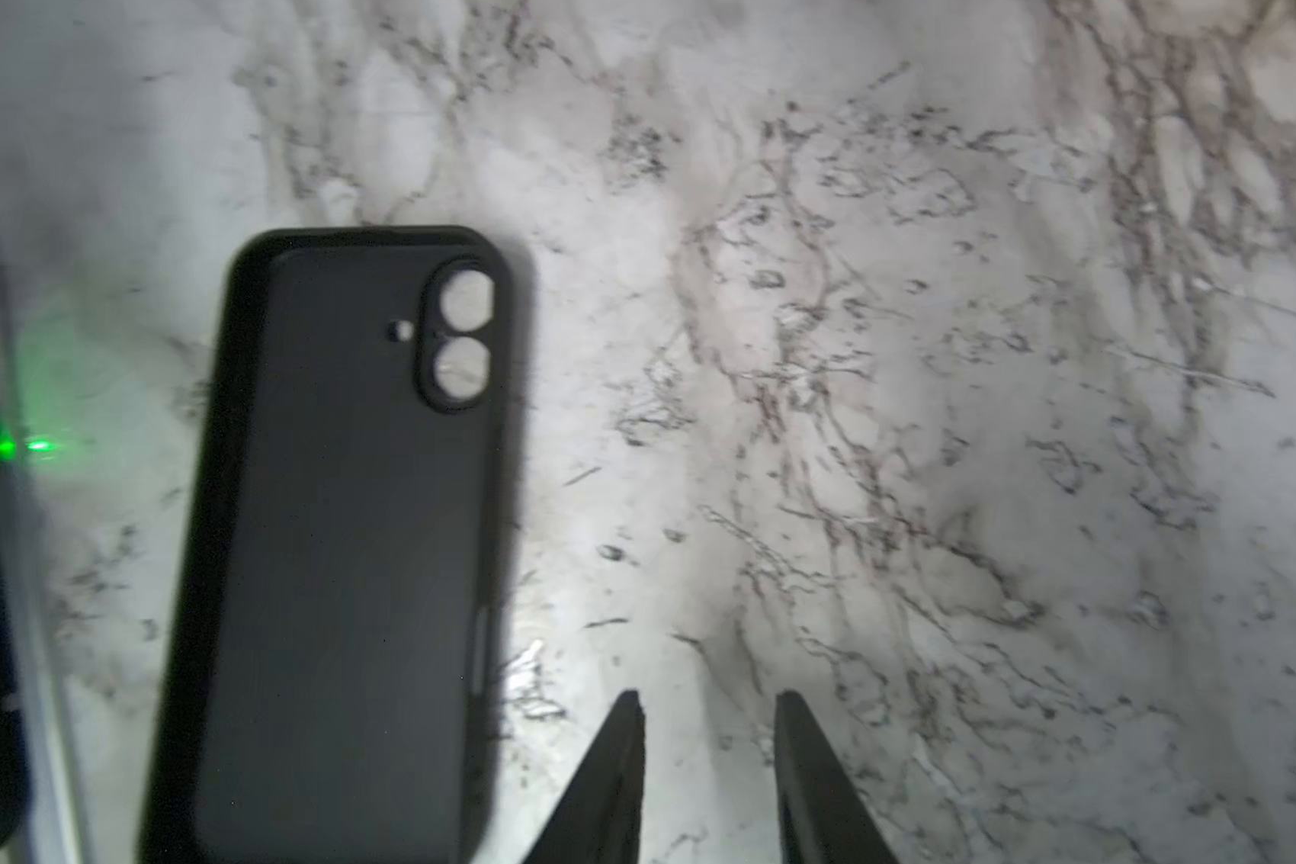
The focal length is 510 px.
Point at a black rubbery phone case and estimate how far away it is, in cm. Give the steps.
Pixel: (322, 739)
Opposite edges: (184, 556), (496, 576)
Size in the image = √((496 − 184)² + (576 − 556)²) = 313 px
Real size ≈ 7.7 cm
Depth = focal length × real size ÷ size in the image = 510 × 7.7 ÷ 313 = 12.5 cm
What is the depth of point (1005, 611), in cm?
12.8
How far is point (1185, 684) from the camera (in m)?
0.125
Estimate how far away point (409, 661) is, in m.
0.124
